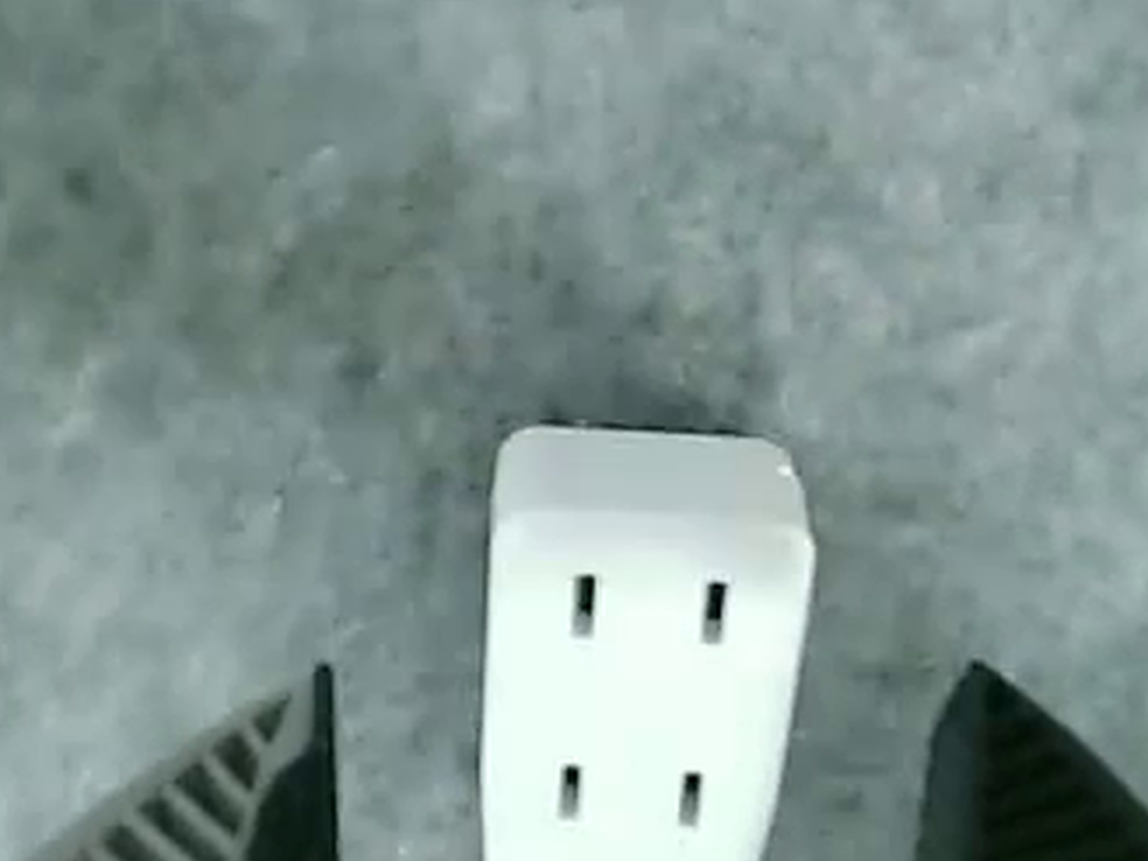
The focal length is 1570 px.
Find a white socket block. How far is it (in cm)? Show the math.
Position in the image: (645, 670)
Endpoints: (484, 676), (792, 694)
Size in the image = sqrt((792 - 484)^2 + (694 - 676)^2) = 309 px
Physical size: about 2.9 cm
Distance = focal length * physical size / size in the image = 1570 * 2.9 / 309 = 14.7 cm
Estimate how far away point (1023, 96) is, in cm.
14.9
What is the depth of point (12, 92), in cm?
15.3
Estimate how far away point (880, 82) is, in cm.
14.9
